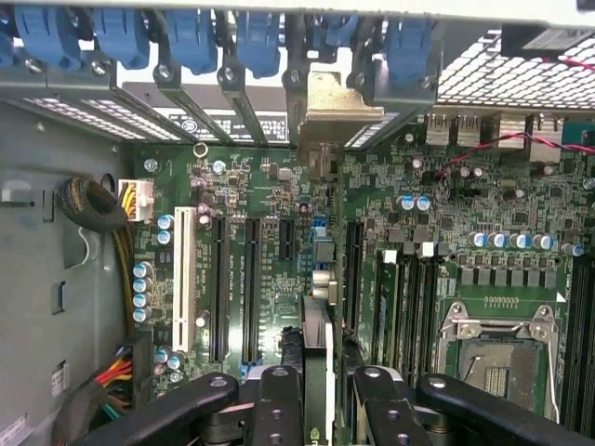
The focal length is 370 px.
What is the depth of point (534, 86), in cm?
15.4
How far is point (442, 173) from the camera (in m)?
0.20
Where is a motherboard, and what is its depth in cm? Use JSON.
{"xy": [459, 251], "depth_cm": 22.7}
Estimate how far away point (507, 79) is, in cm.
14.9
